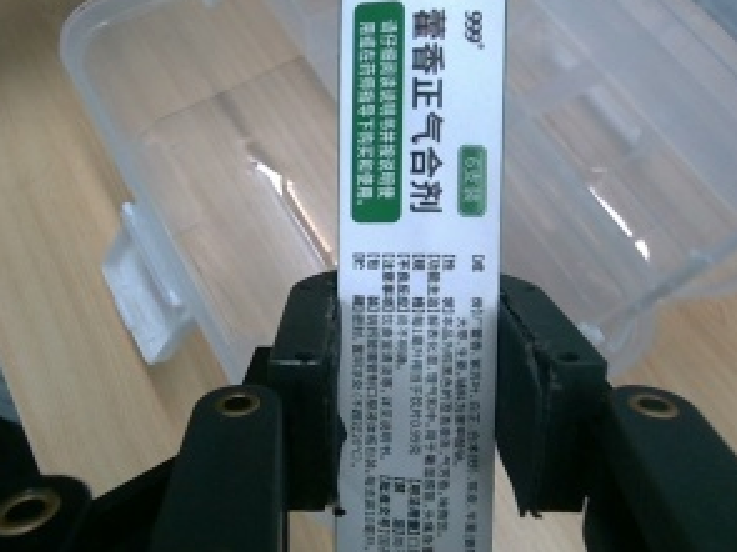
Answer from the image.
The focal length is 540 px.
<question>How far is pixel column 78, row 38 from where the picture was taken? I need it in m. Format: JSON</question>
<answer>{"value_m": 0.307}</answer>
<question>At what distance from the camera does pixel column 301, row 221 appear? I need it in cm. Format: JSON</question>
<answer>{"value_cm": 37.5}</answer>
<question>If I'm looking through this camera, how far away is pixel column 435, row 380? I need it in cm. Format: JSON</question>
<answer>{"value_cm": 9.4}</answer>
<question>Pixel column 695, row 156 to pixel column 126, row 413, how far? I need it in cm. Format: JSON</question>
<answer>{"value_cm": 43.7}</answer>
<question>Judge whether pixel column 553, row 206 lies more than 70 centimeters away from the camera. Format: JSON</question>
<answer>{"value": false}</answer>
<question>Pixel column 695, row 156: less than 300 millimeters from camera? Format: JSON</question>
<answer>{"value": false}</answer>
